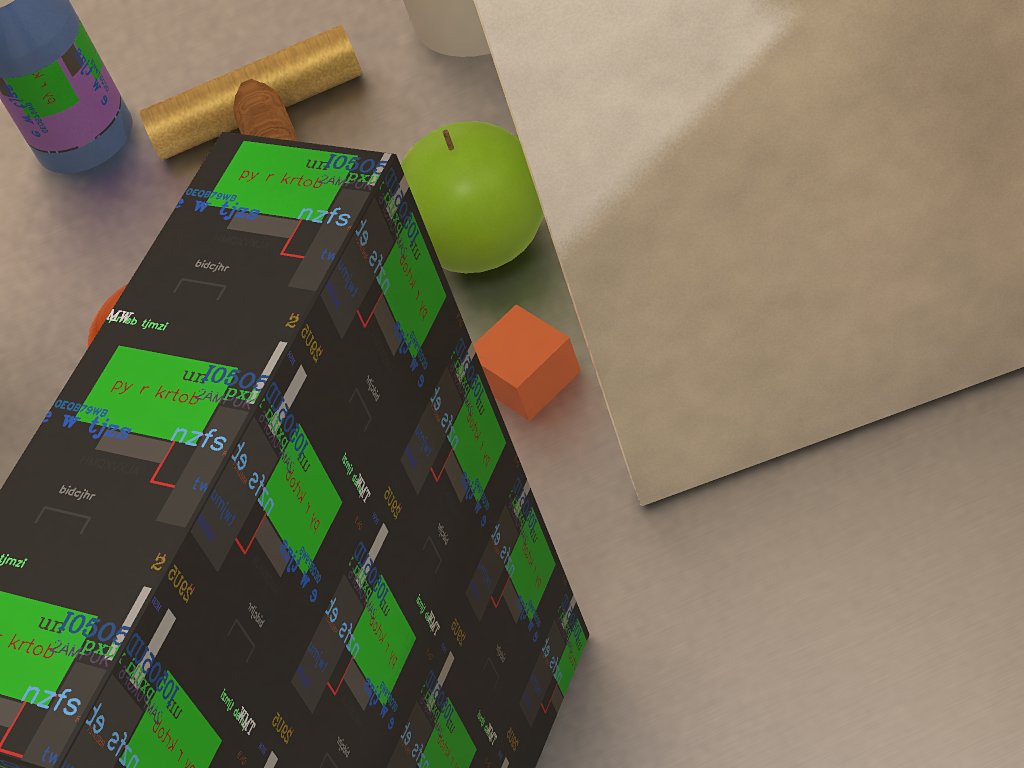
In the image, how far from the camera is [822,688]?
692mm

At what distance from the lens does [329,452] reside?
1.700 feet

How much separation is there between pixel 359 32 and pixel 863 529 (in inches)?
16.09

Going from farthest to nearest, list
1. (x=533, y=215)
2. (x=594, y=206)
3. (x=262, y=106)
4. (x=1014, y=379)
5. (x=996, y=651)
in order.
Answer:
1. (x=262, y=106)
2. (x=533, y=215)
3. (x=1014, y=379)
4. (x=996, y=651)
5. (x=594, y=206)

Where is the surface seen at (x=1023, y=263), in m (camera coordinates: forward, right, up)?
(0.706, 0.191, 0.045)

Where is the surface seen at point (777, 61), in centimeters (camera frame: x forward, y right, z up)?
(60.0, 8.4, 10.2)

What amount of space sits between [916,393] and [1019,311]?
0.052 m

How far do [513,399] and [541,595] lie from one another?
0.451ft

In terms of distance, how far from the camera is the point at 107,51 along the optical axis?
102.2 cm

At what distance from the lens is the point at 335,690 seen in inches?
21.43

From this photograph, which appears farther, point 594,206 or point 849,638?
point 849,638

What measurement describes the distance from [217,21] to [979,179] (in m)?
0.492

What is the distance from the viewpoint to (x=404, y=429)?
0.557m

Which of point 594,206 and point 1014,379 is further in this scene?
point 1014,379

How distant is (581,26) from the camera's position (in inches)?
22.41

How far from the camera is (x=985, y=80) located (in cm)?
63.0

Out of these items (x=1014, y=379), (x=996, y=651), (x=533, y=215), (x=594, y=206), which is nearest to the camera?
(x=594, y=206)

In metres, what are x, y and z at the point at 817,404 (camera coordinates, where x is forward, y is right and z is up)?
(0.737, 0.119, -0.008)

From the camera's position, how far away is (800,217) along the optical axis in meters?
0.656

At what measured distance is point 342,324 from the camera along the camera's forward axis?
1.683 feet

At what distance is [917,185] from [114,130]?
46.2cm

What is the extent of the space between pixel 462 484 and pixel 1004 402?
25.9 cm
